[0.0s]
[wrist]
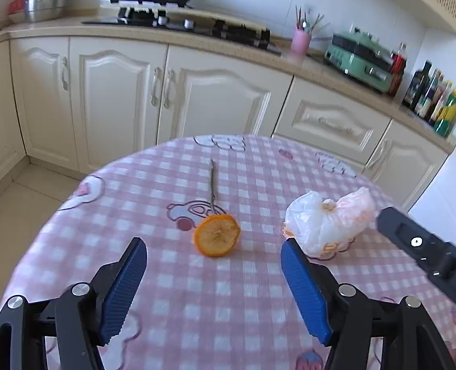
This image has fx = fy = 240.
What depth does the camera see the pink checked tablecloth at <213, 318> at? Approximately 17.2 centimetres
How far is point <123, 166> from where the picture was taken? Approximately 27.2 centimetres
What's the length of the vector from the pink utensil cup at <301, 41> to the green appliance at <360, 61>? Approximately 33.1 centimetres
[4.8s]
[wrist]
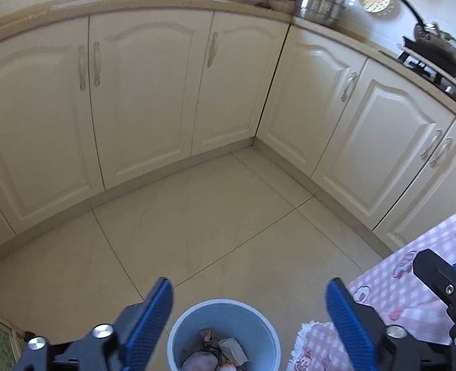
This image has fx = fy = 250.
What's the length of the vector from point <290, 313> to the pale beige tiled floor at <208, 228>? Approximately 45.7 centimetres
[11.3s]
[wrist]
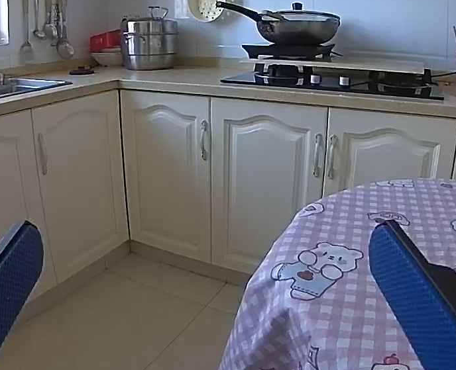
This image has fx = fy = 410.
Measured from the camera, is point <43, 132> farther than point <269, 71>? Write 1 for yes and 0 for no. 0
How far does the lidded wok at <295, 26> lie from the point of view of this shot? Approximately 136.9 centimetres
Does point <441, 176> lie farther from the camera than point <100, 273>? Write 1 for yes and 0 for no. 0
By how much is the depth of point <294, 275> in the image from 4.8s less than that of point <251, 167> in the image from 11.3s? 49.1 centimetres
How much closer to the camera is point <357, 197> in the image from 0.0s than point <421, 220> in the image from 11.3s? 35.6 centimetres
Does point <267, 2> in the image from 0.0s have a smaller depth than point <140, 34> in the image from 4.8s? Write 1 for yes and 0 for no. 0
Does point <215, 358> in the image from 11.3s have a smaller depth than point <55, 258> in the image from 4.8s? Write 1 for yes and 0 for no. 0
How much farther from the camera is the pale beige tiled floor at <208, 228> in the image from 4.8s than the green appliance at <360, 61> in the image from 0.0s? 26.3 centimetres
